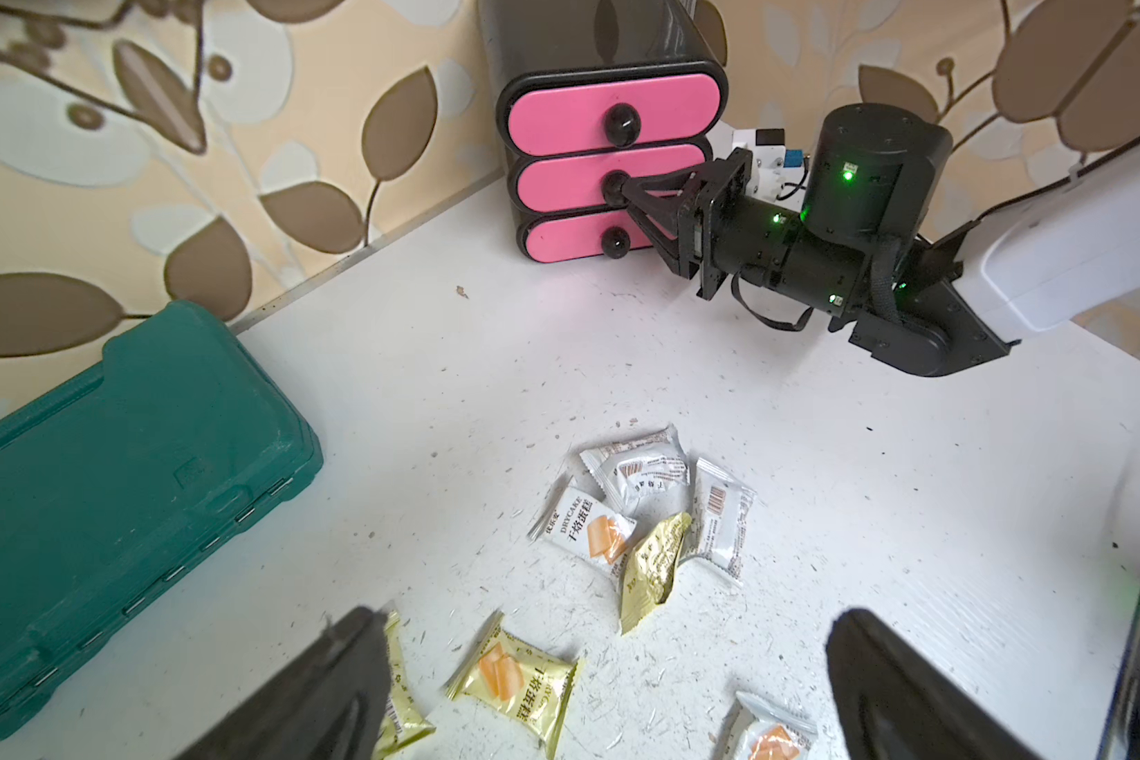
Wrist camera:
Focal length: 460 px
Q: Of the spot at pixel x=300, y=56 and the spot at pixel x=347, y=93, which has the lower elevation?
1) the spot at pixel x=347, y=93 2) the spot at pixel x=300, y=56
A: 1
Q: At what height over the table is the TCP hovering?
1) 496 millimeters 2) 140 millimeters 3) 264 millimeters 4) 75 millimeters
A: 3
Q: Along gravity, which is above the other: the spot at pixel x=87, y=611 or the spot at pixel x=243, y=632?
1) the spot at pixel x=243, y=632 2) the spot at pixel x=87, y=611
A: 2
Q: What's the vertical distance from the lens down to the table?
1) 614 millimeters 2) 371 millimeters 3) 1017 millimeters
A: 2
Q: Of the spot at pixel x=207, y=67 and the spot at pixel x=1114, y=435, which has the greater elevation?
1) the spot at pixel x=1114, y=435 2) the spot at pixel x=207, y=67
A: 2
